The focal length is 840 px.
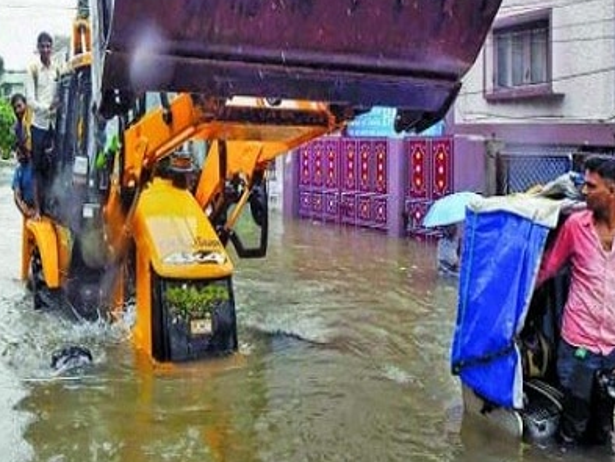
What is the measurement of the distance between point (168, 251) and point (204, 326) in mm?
633

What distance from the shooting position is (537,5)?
18718mm

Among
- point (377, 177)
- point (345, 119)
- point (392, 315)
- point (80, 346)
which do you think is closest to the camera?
point (345, 119)

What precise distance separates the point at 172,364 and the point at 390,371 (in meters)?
1.81

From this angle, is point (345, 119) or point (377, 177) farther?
point (377, 177)

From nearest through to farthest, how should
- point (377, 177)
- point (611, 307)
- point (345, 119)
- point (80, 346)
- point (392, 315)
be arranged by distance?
1. point (611, 307)
2. point (345, 119)
3. point (80, 346)
4. point (392, 315)
5. point (377, 177)

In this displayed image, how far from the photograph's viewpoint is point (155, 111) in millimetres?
5768

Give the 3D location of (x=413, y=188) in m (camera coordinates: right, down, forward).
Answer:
(2.06, -0.83, 16.41)

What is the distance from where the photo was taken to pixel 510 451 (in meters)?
4.82

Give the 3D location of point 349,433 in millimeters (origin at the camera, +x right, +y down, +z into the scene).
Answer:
(254, 1231, 5253)

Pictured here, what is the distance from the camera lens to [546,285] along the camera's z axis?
197 inches

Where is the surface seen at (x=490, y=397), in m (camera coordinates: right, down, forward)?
(1.06, 0.96, 5.02)

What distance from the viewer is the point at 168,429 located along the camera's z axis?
5.16 meters

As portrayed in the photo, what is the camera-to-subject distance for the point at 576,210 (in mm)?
4730

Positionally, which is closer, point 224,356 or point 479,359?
point 479,359

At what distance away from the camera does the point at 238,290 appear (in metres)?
10.6

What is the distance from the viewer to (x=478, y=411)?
17.4 feet

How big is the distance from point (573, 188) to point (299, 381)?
247cm

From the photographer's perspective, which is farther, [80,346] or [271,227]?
[271,227]

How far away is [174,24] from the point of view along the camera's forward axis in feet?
13.4

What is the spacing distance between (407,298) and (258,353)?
3.62 meters

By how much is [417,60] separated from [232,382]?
9.03ft

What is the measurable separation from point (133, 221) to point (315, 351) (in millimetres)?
2036
